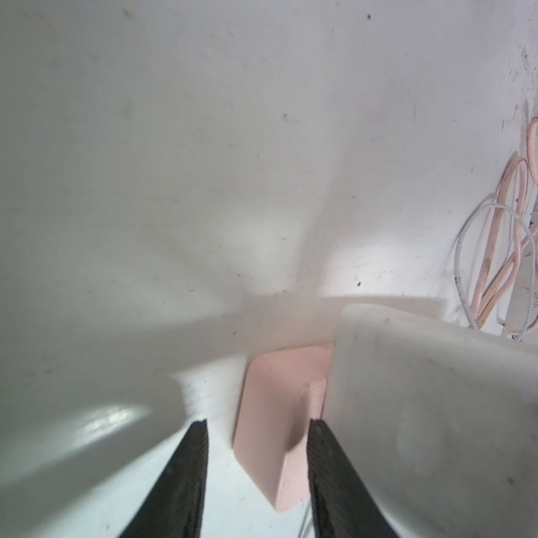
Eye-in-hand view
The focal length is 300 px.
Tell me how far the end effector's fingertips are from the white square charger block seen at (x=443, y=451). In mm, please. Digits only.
50
